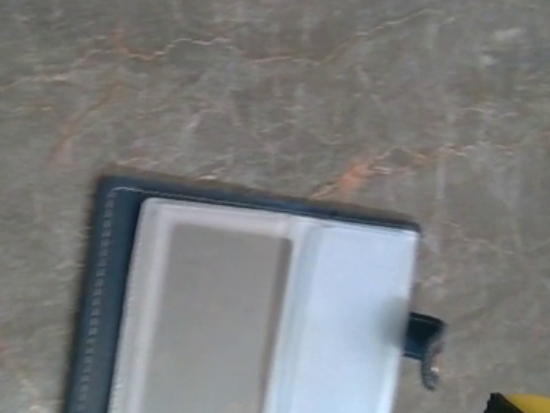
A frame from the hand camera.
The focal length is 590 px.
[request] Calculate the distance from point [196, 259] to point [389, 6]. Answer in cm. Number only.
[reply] 13.9
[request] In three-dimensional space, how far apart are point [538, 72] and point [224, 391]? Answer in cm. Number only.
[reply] 25.0
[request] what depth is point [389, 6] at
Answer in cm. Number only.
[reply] 25.1
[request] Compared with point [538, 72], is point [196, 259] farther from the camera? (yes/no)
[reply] no
